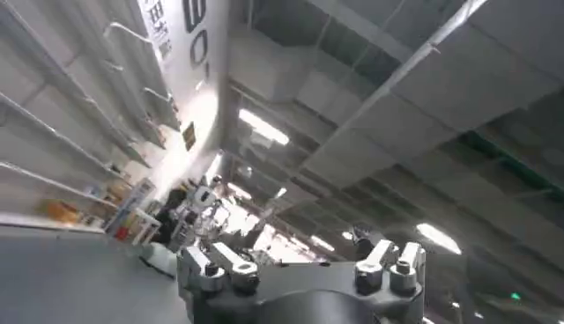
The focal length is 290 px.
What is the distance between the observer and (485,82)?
267.0 centimetres

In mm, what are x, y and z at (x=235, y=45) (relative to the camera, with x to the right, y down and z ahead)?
(-888, -2185, 5194)

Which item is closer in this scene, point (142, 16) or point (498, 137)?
point (142, 16)

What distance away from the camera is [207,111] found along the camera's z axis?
21.402 ft

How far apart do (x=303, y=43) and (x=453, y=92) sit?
2.665m

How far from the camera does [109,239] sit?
164.66 inches

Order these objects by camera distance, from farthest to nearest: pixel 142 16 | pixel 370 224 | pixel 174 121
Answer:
1. pixel 370 224
2. pixel 174 121
3. pixel 142 16

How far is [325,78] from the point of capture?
5.020 meters

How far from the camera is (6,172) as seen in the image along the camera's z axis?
6.705 ft

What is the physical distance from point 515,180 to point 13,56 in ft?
19.992

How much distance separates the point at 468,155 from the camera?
472.3cm

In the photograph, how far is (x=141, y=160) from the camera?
381.6 centimetres

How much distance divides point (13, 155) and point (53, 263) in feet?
2.731

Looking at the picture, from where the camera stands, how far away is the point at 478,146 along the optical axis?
14.940ft

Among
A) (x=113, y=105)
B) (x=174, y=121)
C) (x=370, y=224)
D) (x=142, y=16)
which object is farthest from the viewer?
(x=370, y=224)

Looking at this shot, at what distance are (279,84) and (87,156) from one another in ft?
12.333

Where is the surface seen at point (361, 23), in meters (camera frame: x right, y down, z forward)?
(0.958, -1.813, 3.643)

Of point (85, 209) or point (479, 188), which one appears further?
point (479, 188)

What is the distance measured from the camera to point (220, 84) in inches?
244.67

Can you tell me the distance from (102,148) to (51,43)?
1.463 meters

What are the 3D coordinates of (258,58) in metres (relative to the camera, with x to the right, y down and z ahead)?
(-0.478, -1.946, 5.193)

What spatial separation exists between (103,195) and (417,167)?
5.166m

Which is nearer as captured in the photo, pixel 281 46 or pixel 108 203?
pixel 108 203
